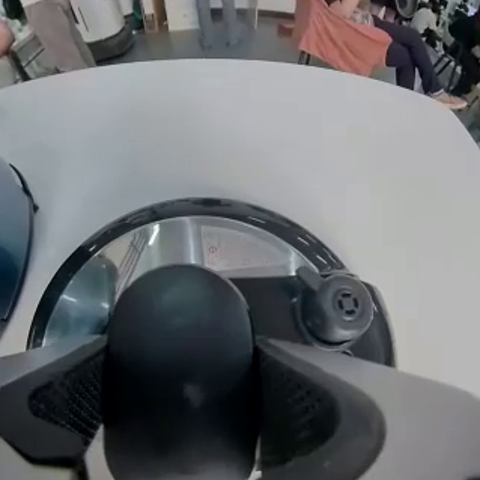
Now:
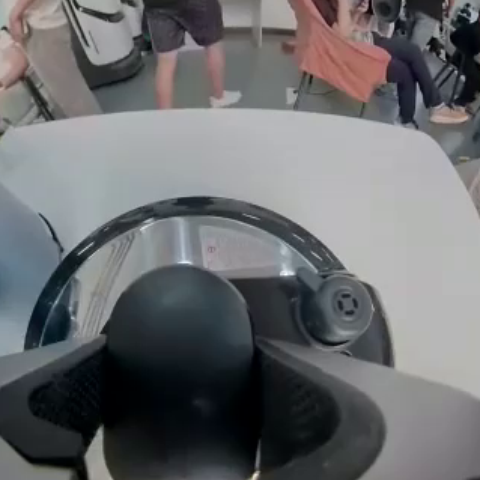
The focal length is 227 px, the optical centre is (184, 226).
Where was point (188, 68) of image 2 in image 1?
[181, 48]
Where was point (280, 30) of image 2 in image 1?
[277, 13]
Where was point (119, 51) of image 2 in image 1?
[109, 29]
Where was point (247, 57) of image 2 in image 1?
[242, 39]
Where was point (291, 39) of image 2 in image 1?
[288, 22]
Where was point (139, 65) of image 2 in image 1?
[130, 43]
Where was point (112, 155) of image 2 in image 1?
[100, 107]
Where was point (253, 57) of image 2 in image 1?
[248, 39]
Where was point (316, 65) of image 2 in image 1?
[315, 45]
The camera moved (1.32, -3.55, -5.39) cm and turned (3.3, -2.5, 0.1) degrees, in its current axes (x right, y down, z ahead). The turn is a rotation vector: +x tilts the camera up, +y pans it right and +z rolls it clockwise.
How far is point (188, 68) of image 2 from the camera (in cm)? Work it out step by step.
In image 1: (181, 48)
Lens distortion: too large to triangulate
Estimated depth ≈ 212.4 cm
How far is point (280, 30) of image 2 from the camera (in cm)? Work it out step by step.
In image 1: (277, 13)
Lens distortion: too large to triangulate
Estimated depth ≈ 247.2 cm
